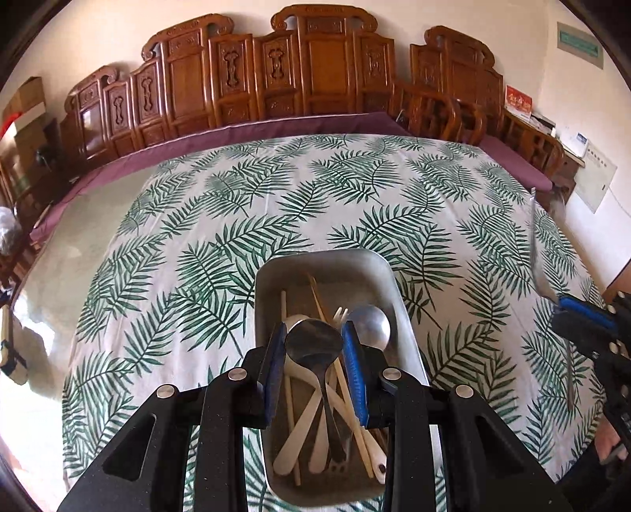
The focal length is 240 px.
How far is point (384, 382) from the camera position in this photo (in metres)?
0.075

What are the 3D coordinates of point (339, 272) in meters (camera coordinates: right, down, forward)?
(0.025, 0.005, 0.242)

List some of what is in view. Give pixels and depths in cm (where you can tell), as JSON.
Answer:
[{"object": "grey metal tray", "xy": [276, 276], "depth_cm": 22.8}, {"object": "fork", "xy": [533, 253]}, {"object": "metal spoon", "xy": [316, 344], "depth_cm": 12.3}, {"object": "palm-leaf cloth", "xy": [316, 189], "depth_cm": 38.2}]

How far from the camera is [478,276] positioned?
0.268 m

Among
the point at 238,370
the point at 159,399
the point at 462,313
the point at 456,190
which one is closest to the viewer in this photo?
the point at 159,399

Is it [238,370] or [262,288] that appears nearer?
[238,370]

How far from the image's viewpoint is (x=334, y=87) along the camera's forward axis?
93.2cm

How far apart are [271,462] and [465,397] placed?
0.137 meters

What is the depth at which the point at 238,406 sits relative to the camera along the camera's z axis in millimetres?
67

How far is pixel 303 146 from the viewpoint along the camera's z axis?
19.58 inches

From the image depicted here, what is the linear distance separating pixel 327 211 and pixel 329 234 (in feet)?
0.160

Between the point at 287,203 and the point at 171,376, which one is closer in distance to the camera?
the point at 171,376

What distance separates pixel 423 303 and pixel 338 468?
190 millimetres

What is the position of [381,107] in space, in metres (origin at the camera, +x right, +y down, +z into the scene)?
(0.339, -0.822, 1.006)

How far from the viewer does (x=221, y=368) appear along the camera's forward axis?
20.6 centimetres

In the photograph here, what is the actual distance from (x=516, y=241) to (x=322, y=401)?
1.309 feet

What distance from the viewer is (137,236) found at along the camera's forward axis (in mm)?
329

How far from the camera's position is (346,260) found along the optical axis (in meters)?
0.231
